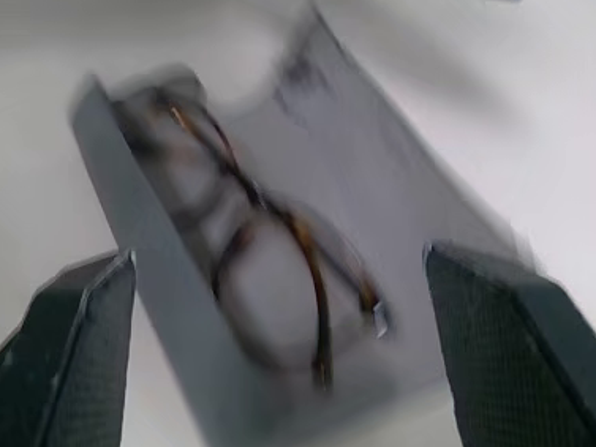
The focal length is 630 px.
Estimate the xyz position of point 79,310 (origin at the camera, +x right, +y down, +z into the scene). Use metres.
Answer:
(-0.026, 0.010, 0.071)

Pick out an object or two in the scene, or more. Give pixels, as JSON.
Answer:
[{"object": "glasses", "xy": [264, 228]}]

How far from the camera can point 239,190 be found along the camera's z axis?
9.63 inches

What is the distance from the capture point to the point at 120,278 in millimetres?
89

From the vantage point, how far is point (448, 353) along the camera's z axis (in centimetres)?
9.8

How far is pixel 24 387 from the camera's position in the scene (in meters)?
0.061

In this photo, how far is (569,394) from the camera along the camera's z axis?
0.065 m

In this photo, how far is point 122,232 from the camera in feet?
0.716

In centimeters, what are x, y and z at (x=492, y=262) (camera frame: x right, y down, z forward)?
(2.7, 0.6, 9.1)

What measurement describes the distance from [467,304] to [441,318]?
0.011 meters

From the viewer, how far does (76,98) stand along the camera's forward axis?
0.853 feet

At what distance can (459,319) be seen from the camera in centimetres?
9.3

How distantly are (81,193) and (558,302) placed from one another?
0.645 feet

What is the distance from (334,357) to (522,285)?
129mm
